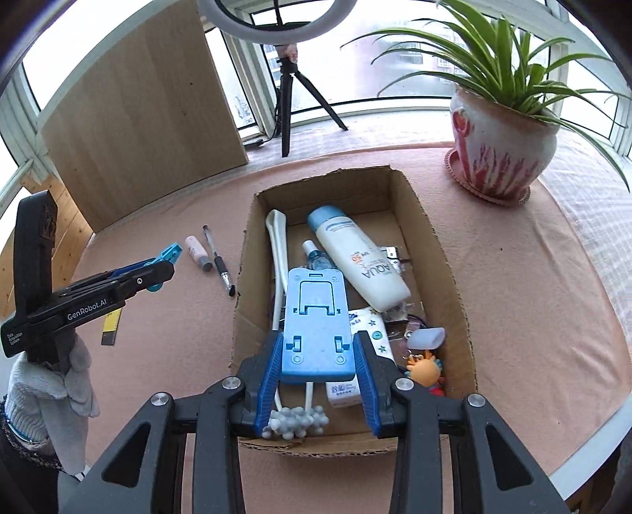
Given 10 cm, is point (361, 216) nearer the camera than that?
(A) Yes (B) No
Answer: (B) No
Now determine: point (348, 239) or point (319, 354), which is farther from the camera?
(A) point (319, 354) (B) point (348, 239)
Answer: (B) point (348, 239)
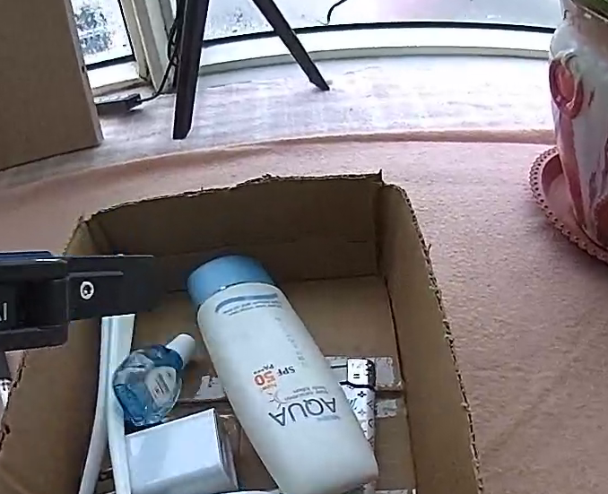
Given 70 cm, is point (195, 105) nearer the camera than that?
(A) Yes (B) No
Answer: (A) Yes
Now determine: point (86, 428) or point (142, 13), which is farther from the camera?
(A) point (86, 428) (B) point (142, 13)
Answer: (B) point (142, 13)
